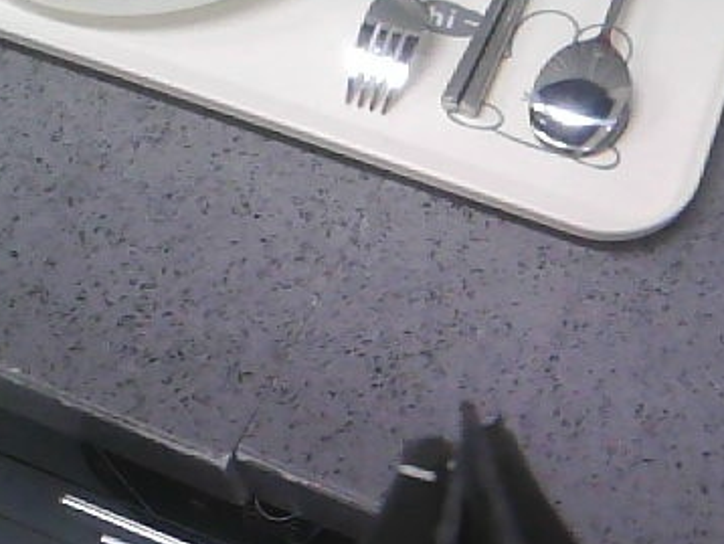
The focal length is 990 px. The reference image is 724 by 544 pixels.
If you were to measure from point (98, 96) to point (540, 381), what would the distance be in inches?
7.87

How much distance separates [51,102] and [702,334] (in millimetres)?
253

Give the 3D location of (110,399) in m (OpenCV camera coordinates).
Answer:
(-0.078, 0.040, 0.322)

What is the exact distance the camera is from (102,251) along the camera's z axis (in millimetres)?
351

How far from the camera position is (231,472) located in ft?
1.042

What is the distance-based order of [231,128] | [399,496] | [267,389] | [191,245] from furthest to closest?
[231,128] → [191,245] → [267,389] → [399,496]

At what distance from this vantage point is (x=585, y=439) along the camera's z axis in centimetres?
30.8

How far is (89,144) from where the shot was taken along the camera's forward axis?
1.232ft

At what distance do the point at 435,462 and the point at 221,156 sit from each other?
27.7 cm

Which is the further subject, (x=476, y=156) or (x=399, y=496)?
(x=476, y=156)

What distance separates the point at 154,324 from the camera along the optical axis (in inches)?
13.20

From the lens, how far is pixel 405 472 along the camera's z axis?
0.107 metres

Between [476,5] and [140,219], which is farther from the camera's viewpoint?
[476,5]

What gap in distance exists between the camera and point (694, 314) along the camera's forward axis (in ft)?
1.076

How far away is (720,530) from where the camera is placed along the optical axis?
291 mm

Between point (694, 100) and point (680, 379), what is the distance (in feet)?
0.388

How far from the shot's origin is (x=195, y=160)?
370 millimetres

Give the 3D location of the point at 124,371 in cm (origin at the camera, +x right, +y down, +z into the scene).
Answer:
(-7.5, 3.1, 32.7)

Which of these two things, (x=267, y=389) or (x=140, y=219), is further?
(x=140, y=219)

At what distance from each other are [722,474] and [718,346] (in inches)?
1.72

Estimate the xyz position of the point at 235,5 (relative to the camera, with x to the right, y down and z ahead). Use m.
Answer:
(-0.051, -0.108, 0.406)

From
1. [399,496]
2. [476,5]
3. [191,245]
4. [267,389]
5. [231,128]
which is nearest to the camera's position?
[399,496]
